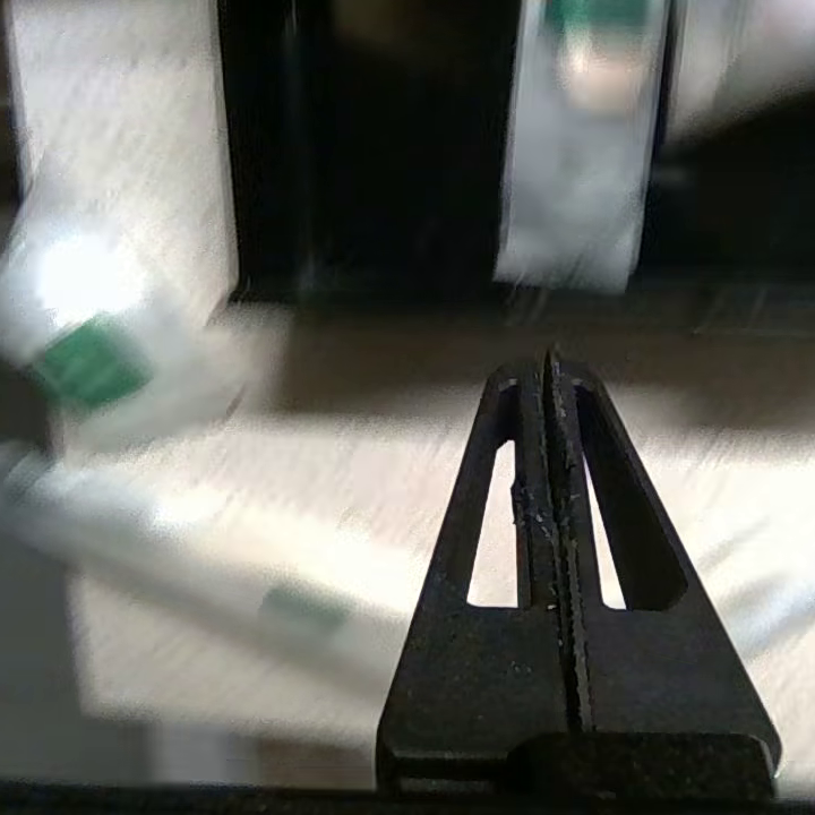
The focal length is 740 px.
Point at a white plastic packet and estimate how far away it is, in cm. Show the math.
Pixel: (69, 307)
Edges: (9, 241), (175, 428)
Apparent span = sqrt((175 - 9)^2 + (428 - 241)^2) = 250 px
Physical span: about 7.8 cm
Depth = focal length * physical span / apparent span = 740 * 7.8 / 250 = 23.1 cm
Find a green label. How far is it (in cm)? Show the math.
Pixel: (89, 369)
Edges: (67, 334), (111, 401)
Apparent span = sqrt((111 - 67)^2 + (401 - 334)^2) = 80 px
Physical span: about 2.5 cm
Depth = focal length * physical span / apparent span = 740 * 2.5 / 80 = 23.1 cm
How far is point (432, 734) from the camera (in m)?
0.068
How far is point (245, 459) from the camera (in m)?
0.267
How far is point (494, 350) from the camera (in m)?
0.243
